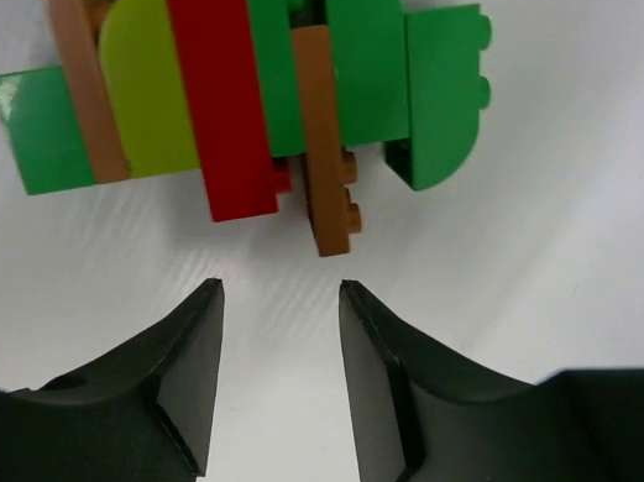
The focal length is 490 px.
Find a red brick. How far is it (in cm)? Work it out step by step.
Pixel: (224, 94)
Opposite edges: (188, 102), (258, 86)
Span in pixels = sqrt((258 - 188)**2 + (102 - 86)**2) = 72 px
Real span ~ 1.8 cm
Distance from the camera = focal length * real span / span in pixels = 490 * 1.8 / 72 = 12.2 cm
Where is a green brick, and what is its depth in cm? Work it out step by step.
Pixel: (42, 147)
Opposite edges: (23, 71), (59, 191)
Span in pixels = sqrt((59 - 23)**2 + (191 - 71)**2) = 125 px
Real span ~ 3.1 cm
Distance from the camera = focal length * real span / span in pixels = 490 * 3.1 / 125 = 12.2 cm
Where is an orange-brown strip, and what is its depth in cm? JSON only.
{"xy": [76, 45], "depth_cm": 11.6}
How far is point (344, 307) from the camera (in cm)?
14.4
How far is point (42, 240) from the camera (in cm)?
16.6
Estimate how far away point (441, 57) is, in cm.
12.5
